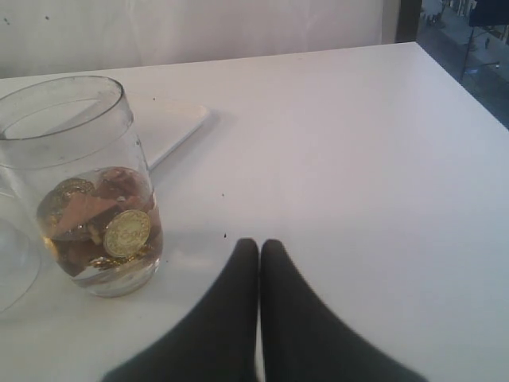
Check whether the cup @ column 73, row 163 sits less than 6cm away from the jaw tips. Nope
